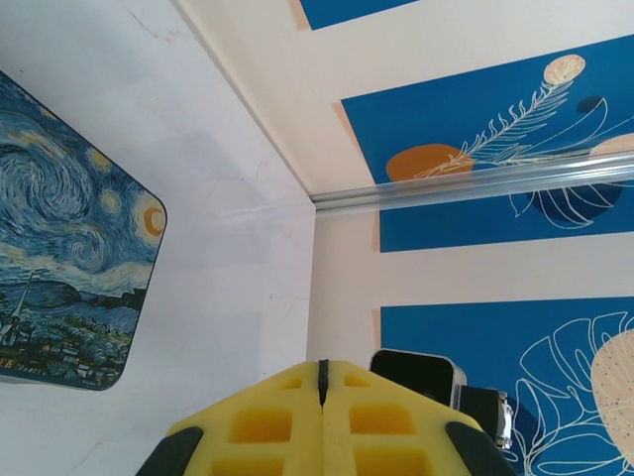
[INFO] lens-to-spot at (95, 333) distance: 22 centimetres
[INFO] camera-to-spot at (325, 388) distance: 8 centimetres
[INFO] more distant of the spot at (430, 412) / the spot at (174, 127): The spot at (174, 127)
[INFO] more remote of the spot at (478, 414) and the spot at (412, 414): The spot at (478, 414)
[INFO] the spot at (39, 355) z-depth: 19 centimetres
[INFO] real distance the spot at (430, 412) to the spot at (325, 388): 2 centimetres
